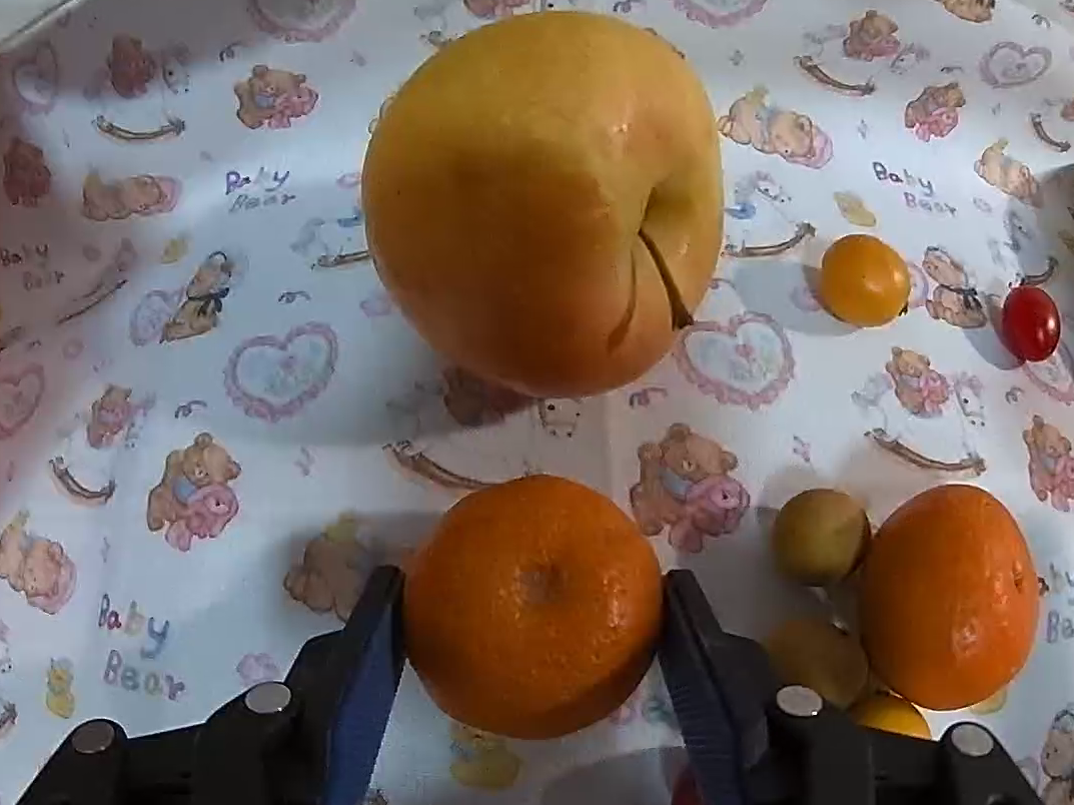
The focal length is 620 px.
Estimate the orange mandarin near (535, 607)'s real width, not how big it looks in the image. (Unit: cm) 4.5
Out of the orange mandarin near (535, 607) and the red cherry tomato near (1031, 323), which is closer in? orange mandarin
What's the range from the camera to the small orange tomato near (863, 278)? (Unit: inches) 6.1
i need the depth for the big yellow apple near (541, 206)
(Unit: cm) 9.9
